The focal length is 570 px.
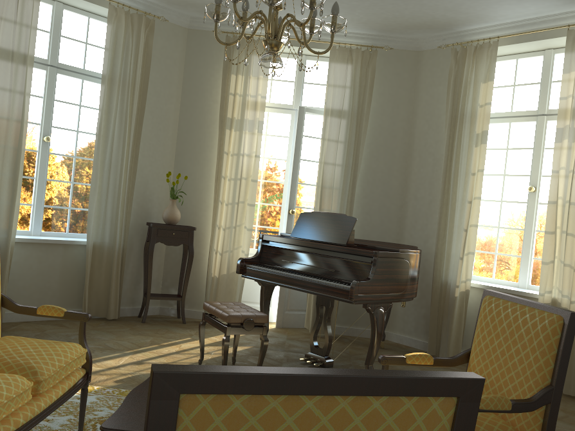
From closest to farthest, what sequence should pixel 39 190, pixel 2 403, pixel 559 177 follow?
pixel 2 403 → pixel 559 177 → pixel 39 190

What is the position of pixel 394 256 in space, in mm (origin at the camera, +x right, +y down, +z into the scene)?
(899, 348, 4775)

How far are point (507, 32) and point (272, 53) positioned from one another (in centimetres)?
417

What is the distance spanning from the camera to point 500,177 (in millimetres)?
6309

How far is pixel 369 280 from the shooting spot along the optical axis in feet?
15.0

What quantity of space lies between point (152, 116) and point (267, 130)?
1.43m

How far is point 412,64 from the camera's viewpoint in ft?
22.5

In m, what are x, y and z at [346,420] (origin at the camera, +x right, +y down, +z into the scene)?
(0.11, 0.39, 1.09)

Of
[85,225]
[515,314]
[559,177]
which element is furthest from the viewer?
[85,225]

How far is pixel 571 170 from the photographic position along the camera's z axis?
5.31 m

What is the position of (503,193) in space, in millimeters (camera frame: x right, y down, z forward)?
(2376, -244, 6267)

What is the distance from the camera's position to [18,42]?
18.1 ft

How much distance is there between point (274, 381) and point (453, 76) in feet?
19.1

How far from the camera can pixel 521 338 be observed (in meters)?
2.63

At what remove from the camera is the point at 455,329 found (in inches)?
235

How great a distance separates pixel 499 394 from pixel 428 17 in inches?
176

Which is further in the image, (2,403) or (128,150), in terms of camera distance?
(128,150)

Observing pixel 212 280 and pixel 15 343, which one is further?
pixel 212 280

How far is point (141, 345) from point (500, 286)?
145 inches

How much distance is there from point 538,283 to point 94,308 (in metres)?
4.77

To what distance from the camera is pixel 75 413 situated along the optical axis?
354 cm

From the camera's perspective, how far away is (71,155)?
642cm

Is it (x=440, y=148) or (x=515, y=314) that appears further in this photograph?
(x=440, y=148)
